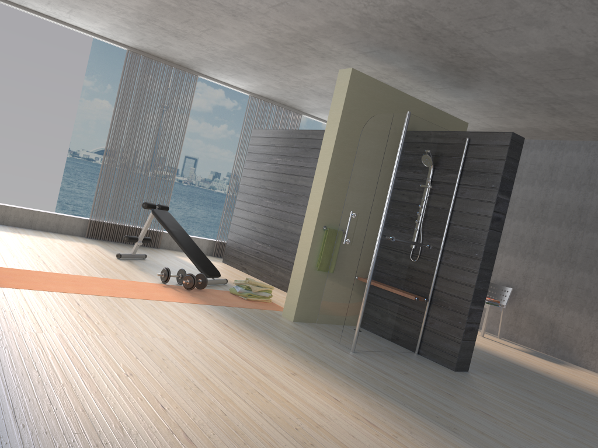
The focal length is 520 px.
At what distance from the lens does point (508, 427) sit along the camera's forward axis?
3.35 meters

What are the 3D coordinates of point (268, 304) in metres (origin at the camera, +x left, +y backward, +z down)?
(0.33, -5.61, 0.87)

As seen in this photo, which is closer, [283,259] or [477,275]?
[477,275]

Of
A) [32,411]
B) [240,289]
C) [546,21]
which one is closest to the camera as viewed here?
[32,411]

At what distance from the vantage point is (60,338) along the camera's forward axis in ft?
10.1

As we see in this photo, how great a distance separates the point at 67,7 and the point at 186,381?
510 cm

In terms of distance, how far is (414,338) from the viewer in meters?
4.79

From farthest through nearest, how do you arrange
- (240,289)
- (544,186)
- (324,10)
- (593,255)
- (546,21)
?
(544,186) > (593,255) > (240,289) > (324,10) > (546,21)

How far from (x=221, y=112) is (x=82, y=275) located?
33006 mm

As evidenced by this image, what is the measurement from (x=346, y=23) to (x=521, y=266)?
14.1 feet

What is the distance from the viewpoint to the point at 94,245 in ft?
22.5

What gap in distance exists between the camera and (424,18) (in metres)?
4.10

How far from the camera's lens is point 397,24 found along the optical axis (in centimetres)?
432

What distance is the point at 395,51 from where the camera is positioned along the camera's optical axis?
4.99 m

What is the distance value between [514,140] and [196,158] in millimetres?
33650

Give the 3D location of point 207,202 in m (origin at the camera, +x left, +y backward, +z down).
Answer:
(6.51, -36.90, -1.56)

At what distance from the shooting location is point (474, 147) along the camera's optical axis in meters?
4.76

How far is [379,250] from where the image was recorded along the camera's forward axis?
4.36m

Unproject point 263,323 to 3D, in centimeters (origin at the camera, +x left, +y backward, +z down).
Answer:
(32, -467, 90)

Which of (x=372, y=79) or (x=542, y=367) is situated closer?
(x=372, y=79)

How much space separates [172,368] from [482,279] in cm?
283

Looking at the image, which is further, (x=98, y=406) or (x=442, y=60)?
(x=442, y=60)

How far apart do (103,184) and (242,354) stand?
186 inches
